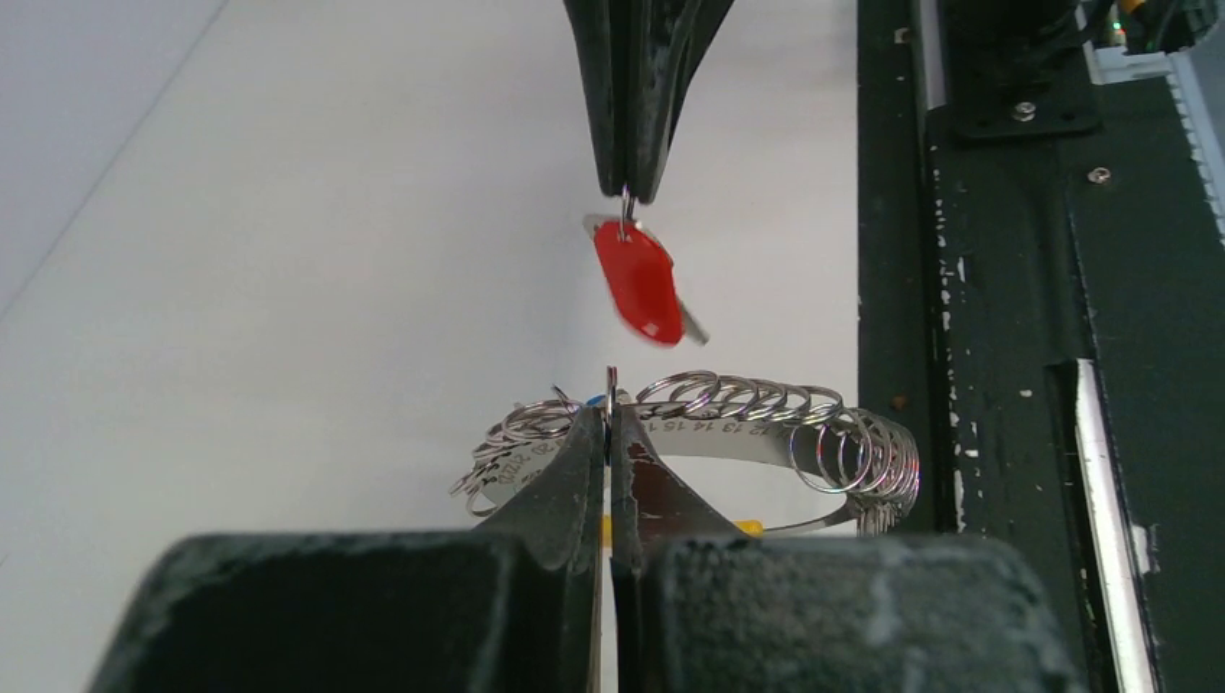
Question: What's the camera depth reading for the red key at x=636, y=260? Give it in m.
Answer: 0.164 m

Question: Is the breadth of the red key at x=636, y=260 smaller than 0.037 m? (yes/no)
Answer: yes

